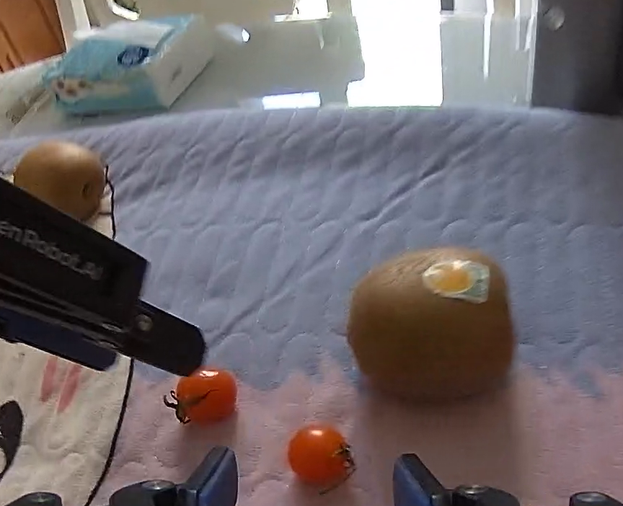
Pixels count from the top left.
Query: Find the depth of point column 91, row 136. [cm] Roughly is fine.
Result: 37 cm.
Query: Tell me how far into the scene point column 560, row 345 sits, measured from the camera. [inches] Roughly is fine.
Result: 8 in.
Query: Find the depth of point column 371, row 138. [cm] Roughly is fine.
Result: 30 cm.
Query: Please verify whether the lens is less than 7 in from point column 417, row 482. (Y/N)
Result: Y.
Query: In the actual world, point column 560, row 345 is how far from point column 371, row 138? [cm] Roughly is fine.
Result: 16 cm.
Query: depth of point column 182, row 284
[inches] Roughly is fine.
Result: 11 in.
